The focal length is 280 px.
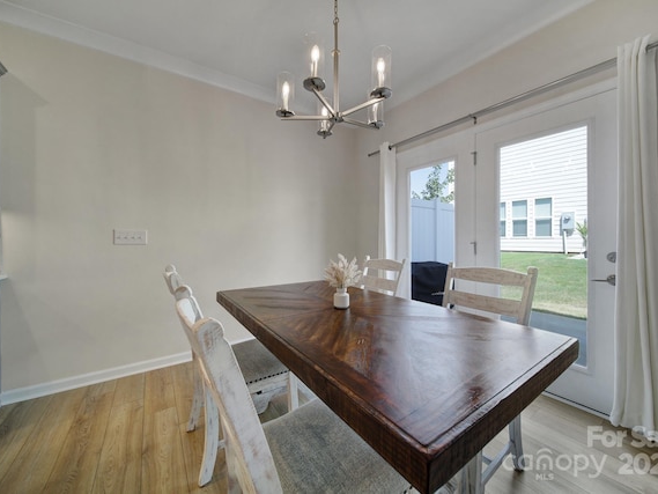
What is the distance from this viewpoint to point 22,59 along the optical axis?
197 cm

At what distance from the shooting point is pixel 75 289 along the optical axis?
6.95 feet

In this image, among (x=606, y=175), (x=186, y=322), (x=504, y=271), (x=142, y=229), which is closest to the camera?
(x=186, y=322)

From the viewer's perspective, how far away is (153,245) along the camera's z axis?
2.38 m

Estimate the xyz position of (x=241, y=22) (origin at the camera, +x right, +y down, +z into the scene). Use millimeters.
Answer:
(-623, -1602, 2020)

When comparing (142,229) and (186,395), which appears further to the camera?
(142,229)

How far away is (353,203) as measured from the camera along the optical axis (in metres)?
3.54

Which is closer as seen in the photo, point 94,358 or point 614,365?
point 614,365

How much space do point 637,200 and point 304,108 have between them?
9.38ft

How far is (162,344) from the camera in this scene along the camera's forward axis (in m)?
2.42

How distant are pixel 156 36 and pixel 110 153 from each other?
96 centimetres

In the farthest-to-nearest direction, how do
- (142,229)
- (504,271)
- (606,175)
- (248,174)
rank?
(248,174) → (142,229) → (606,175) → (504,271)

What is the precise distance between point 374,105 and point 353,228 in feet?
6.61

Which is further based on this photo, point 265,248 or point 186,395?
point 265,248

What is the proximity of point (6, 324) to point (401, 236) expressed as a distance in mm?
3149

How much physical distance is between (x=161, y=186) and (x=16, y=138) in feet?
2.79

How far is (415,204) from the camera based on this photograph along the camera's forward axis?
2866 mm

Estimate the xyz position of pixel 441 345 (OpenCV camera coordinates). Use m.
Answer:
(0.37, 0.32, 0.90)

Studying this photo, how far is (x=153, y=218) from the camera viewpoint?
2379 mm

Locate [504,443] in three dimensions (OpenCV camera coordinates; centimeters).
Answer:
(92, 102, 144)

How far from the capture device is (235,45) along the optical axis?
7.42ft

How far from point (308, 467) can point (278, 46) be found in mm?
2680

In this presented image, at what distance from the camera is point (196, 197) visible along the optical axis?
8.36 ft
